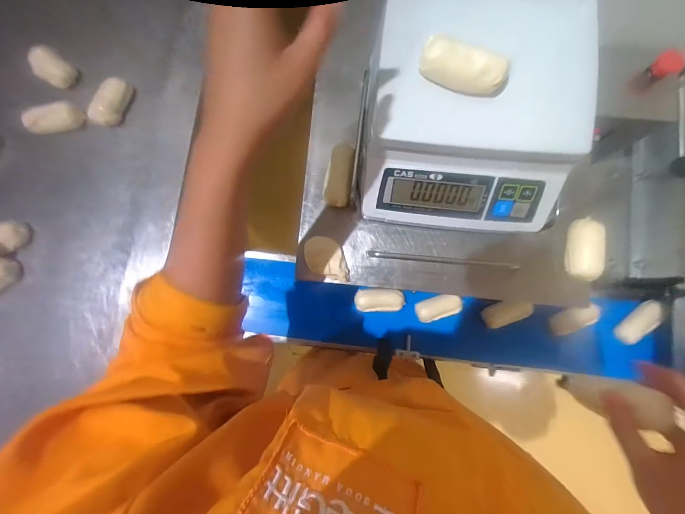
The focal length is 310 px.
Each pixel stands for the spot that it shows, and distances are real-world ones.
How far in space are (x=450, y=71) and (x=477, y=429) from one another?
328 millimetres

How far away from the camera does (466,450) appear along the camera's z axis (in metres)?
0.206

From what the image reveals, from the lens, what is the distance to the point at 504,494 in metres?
0.186

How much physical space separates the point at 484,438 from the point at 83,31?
2.444ft

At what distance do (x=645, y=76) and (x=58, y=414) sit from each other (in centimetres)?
85.5

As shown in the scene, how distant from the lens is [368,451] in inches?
7.58

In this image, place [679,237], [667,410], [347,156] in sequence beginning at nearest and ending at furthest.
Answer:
[667,410]
[347,156]
[679,237]

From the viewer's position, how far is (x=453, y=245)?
455mm

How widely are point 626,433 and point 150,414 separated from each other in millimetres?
387

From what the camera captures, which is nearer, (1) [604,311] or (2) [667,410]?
(2) [667,410]

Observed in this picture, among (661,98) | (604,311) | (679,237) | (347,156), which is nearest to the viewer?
(347,156)

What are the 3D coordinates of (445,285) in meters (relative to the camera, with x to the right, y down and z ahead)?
(0.152, 0.042, 0.453)

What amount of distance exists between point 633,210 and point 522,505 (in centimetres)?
73.8

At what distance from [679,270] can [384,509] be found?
0.746m

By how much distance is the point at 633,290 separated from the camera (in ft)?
2.074

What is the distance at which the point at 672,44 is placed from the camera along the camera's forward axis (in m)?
0.782

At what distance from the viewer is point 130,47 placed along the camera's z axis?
547 millimetres

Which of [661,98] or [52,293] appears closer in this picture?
[661,98]

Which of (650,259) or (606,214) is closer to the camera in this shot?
(650,259)

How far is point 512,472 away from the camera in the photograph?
0.205m

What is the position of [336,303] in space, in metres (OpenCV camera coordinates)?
(-0.011, 0.094, 0.627)

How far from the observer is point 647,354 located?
2.001 ft

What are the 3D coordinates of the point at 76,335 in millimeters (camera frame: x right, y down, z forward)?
(-490, 144, 571)
